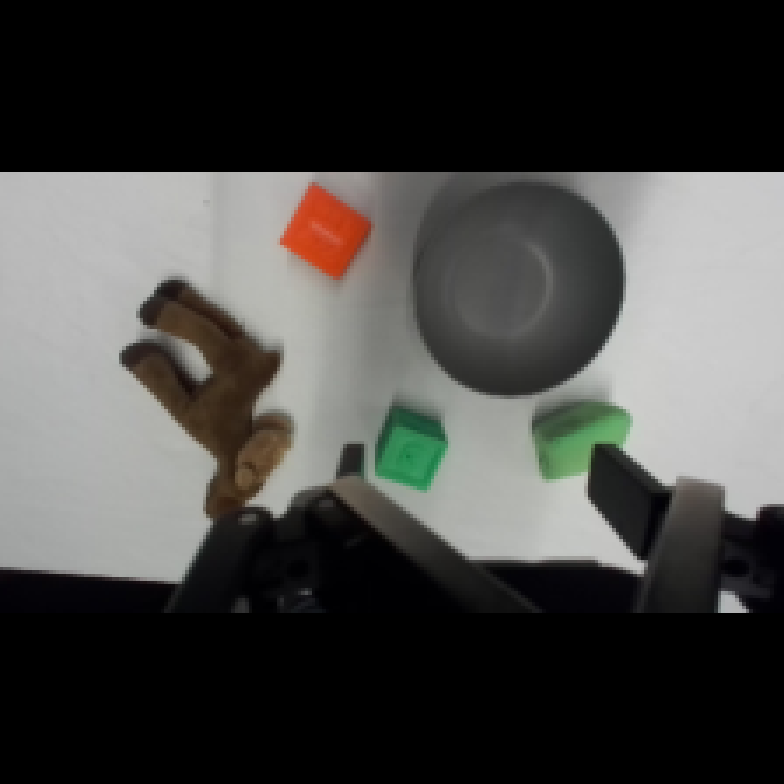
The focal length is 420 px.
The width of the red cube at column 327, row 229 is 0.055 m.
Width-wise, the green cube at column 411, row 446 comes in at 0.061 m.
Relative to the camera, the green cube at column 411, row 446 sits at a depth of 0.405 m.
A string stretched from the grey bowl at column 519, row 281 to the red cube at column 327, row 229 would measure 0.186 m.
